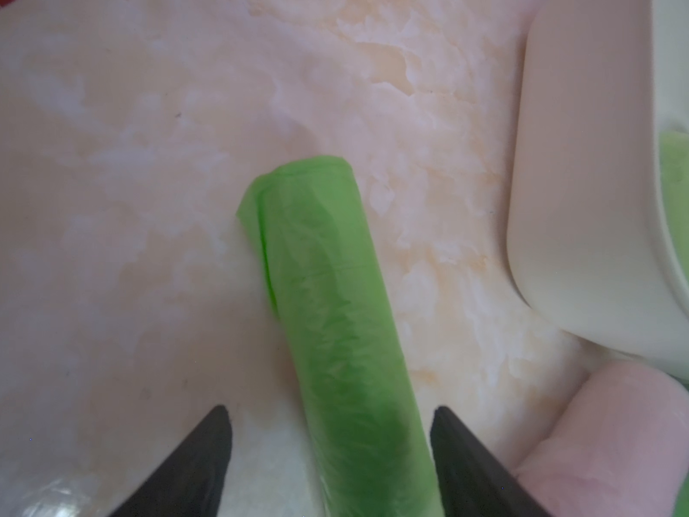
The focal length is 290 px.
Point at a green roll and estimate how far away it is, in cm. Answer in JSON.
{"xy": [301, 214], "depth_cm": 9.8}
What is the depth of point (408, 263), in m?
0.158
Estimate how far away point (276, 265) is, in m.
0.105
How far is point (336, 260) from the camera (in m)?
0.100
